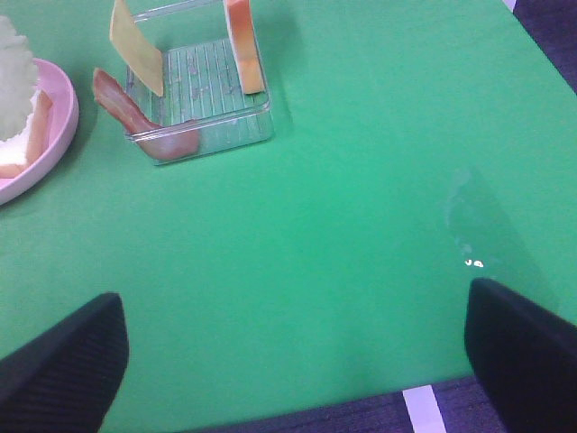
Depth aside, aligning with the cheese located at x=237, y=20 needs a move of 3.7 centimetres to the left and 7.8 centimetres up.
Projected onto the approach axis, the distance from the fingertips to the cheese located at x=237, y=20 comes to 32.0 centimetres.
